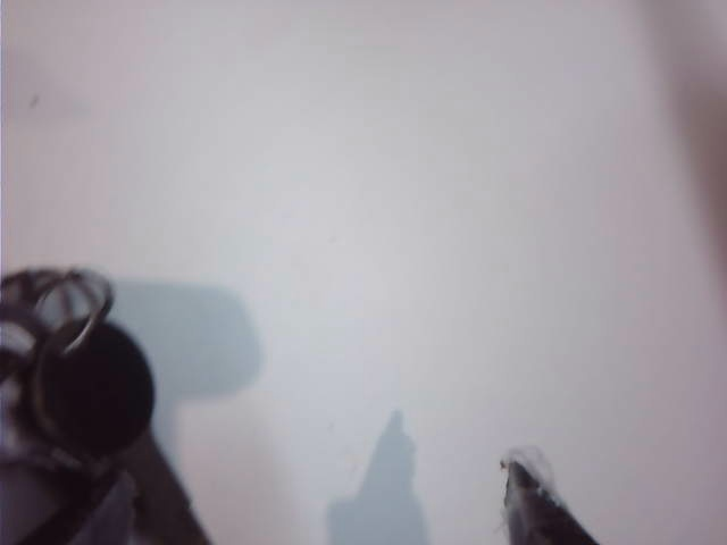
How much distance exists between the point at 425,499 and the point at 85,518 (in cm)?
9.9

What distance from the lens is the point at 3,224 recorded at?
0.358 ft

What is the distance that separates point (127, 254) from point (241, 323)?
3.1cm

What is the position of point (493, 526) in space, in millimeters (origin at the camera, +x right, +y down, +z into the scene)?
(39, 80, 164)

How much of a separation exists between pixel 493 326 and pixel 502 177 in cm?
6.0

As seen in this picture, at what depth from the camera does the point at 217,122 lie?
0.462 feet

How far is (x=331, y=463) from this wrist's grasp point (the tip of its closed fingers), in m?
0.045

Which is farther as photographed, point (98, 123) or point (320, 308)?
point (320, 308)

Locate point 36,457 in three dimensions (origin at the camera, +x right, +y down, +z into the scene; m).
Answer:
(-0.065, 0.037, 0.102)

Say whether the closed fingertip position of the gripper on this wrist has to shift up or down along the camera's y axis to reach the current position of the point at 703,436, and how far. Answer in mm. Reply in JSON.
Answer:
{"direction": "down", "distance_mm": 40}

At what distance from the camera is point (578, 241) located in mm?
221

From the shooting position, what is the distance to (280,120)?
152 millimetres

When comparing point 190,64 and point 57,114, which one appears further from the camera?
point 190,64

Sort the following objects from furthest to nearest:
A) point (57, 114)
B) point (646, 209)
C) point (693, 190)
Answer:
point (693, 190) > point (646, 209) > point (57, 114)

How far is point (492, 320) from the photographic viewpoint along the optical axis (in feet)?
0.600

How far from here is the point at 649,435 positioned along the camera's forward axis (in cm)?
21.9

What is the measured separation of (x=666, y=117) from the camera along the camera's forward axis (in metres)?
0.291

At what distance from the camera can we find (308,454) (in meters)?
0.135

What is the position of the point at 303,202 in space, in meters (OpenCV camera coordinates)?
(-0.019, -0.020, 0.150)

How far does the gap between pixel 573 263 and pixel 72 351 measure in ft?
0.600

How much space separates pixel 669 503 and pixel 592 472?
0.052 meters

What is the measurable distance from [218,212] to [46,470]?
0.225 feet

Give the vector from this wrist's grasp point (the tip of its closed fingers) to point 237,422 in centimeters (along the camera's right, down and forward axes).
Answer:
(-2.3, 0.0, 3.1)

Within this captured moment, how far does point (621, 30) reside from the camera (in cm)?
28.3

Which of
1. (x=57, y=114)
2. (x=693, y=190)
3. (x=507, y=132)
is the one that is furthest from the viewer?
(x=693, y=190)

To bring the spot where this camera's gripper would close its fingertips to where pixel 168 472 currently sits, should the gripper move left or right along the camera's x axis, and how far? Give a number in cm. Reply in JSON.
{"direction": "left", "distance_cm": 3.6}
